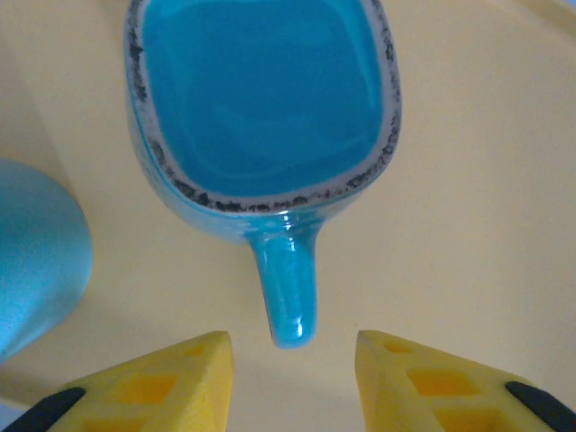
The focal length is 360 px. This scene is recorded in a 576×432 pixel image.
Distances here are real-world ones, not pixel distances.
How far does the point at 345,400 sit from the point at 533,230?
136 mm

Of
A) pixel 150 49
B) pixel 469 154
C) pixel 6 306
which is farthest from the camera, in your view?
pixel 469 154

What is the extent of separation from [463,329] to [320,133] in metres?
0.17

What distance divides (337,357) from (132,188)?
0.420 ft

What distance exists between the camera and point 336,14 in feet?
0.24

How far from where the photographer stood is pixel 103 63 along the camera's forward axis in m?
0.15

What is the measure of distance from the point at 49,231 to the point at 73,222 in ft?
0.06

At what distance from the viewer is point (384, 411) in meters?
0.07

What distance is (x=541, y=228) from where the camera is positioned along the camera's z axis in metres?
0.19

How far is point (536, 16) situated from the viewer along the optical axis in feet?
0.59

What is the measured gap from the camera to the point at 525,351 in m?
0.20

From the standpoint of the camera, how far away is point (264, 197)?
0.07 m

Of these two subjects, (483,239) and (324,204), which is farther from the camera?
(483,239)

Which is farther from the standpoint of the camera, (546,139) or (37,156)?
(546,139)

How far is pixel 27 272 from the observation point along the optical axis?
11.3cm

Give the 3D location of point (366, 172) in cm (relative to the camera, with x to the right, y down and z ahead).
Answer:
(1.6, -0.9, 7.0)

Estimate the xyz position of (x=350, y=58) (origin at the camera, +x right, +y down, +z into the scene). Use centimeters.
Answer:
(1.3, -3.2, 7.2)

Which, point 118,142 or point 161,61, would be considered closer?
point 161,61

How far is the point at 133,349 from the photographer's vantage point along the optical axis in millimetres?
164

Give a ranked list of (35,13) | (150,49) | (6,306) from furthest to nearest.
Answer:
(35,13) > (6,306) > (150,49)

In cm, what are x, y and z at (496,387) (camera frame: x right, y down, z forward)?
(3.7, 3.0, 6.2)

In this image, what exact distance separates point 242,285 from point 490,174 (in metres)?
0.14

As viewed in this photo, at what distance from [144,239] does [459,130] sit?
16.4 centimetres
